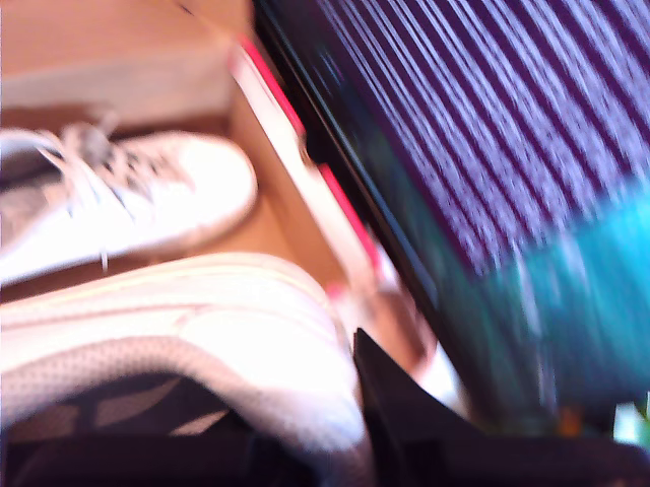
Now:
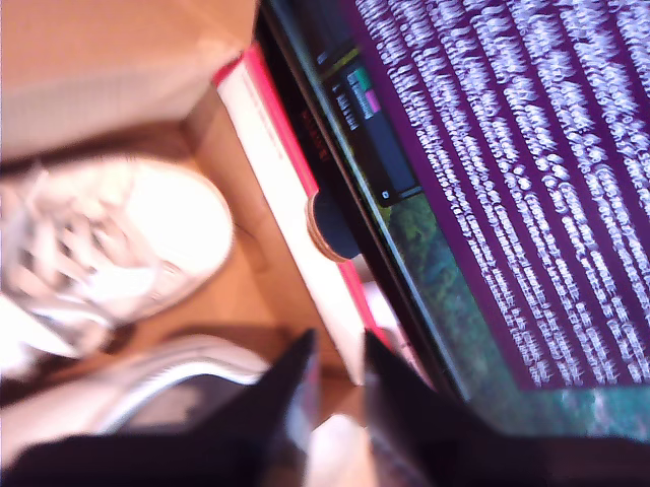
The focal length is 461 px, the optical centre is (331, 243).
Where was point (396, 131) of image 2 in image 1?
[355, 86]
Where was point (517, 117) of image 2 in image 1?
[422, 51]
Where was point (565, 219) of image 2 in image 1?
[465, 118]
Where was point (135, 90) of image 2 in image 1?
[182, 80]
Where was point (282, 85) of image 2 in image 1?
[283, 74]
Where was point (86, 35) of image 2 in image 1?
[150, 43]
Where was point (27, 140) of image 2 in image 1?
[116, 119]
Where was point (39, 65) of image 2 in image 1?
[119, 55]
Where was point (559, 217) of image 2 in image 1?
[461, 117]
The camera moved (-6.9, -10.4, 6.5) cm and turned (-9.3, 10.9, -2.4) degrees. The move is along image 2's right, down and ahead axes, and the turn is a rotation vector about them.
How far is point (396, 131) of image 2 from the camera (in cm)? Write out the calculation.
Same point in image 1: (355, 86)
Lens distortion: small
Corrected for the turn = (355, 86) rotated by (9.3, -10.9, 2.4) degrees = (274, -6)
Shift in y = -6 - 131 = -137 px
Pixels from centre = -6 - 243 = -249 px
Depth = (focal length * move down - pixels from centre * move ahead) / shift = (461 * (-10.4) - (-249) * 6.5) / (-137) = (-4794.4 - (-1618.5)) / (-137) = -3175.9 / (-137) = 23.2 cm
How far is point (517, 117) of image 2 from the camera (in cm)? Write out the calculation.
Same point in image 1: (422, 51)
Lens distortion: small
Corrected for the turn = (422, 51) rotated by (9.3, -10.9, 2.4) degrees = (347, -36)
Shift in x = 347 - 517 = -170 px
Pixels from centre = 347 - 331 = 16 px
Depth = (focal length * move right - pixels from centre * move ahead) / shift = (461 * (-6.9) - 16 * 6.5) / (-170) = (-3180.9 - 104) / (-170) = -3284.9 / (-170) = 19.3 cm
